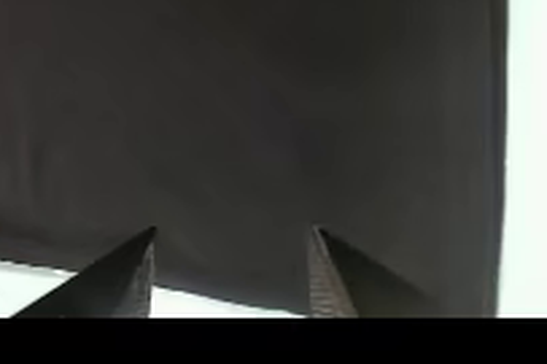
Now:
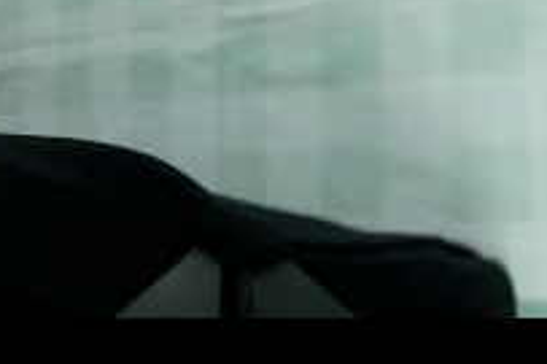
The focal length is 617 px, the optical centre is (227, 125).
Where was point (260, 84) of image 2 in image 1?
out of view
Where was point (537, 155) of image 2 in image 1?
out of view
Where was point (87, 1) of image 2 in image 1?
out of view
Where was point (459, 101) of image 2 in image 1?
out of view
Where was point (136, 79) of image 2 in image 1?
out of view
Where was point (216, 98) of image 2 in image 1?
out of view
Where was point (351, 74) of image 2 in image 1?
out of view
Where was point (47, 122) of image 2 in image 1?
out of view
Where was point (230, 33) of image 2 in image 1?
out of view
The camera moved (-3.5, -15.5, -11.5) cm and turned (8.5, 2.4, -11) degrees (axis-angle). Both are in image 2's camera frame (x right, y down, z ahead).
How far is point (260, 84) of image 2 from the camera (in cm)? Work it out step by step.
Same point in image 1: out of view, so can't triangulate
Depth by eye ≈ 41.4 cm
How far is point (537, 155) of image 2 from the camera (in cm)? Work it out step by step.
Same point in image 1: out of view, so can't triangulate
Depth by eye ≈ 32.6 cm
